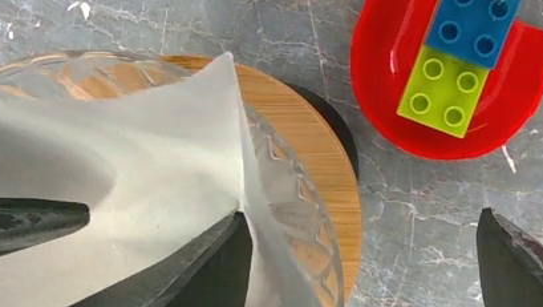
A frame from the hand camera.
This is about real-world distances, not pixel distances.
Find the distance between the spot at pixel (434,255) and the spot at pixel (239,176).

188mm

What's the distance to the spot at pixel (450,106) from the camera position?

242mm

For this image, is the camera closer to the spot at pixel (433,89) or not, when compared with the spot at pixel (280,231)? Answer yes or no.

no

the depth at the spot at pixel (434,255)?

301mm

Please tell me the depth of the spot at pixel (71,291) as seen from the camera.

151mm

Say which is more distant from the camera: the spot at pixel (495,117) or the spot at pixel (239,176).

the spot at pixel (495,117)

